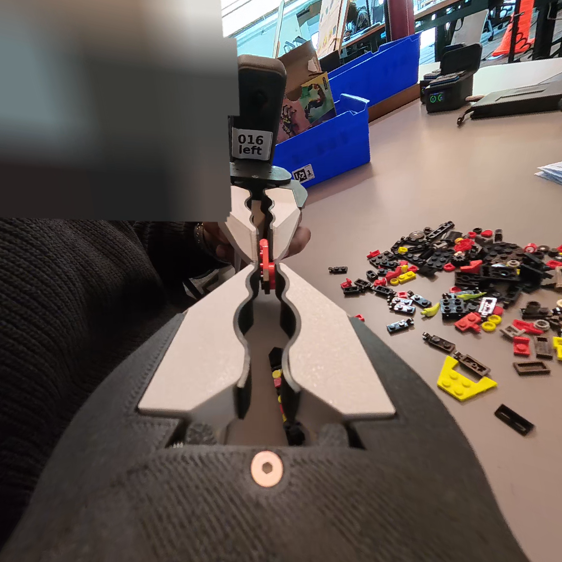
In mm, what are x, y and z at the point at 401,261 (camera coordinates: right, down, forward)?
(131, -20, 293)

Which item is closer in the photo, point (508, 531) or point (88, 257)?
point (508, 531)

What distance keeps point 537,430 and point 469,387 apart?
0.035 meters

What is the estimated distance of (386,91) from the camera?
74.2cm

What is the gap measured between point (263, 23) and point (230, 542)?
20.951 ft

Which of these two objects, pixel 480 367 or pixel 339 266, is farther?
pixel 339 266

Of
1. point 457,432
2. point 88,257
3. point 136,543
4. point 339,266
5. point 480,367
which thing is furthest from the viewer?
point 339,266

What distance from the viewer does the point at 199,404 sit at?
0.063 metres

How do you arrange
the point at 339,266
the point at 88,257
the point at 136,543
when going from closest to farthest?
the point at 136,543 < the point at 88,257 < the point at 339,266

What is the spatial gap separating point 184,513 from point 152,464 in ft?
0.036

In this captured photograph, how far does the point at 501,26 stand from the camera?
401.5 cm

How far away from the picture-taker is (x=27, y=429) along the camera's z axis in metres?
0.133

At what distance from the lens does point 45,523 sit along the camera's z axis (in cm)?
4.3

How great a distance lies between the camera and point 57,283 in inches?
6.55

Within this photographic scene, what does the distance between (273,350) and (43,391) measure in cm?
17.4

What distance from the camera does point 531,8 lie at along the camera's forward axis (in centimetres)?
254.6

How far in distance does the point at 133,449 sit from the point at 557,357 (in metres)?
0.245

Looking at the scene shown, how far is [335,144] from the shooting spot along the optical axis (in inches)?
20.03

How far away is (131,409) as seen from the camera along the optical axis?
6.1 centimetres

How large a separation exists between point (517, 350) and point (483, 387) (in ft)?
0.127

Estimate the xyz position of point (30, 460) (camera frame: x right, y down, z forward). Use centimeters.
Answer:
(-13.6, 9.7, 13.3)

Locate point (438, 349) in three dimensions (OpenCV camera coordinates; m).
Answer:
(0.122, 0.054, 0.210)
